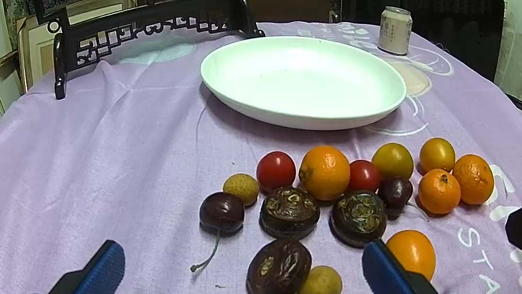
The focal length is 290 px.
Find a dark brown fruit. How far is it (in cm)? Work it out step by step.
Position in the image: (290, 213)
Opposite edges: (261, 208), (318, 217)
Apparent size = sqrt((318 - 261)**2 + (217 - 208)**2) = 58 px
Actual size ~ 4.0 cm
Depth = focal length * actual size / apparent size = 290 * 4.0 / 58 = 20.0 cm
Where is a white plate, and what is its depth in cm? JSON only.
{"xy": [296, 82], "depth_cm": 37.2}
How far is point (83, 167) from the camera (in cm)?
25.4
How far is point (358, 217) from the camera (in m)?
0.181
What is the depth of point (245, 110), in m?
0.276
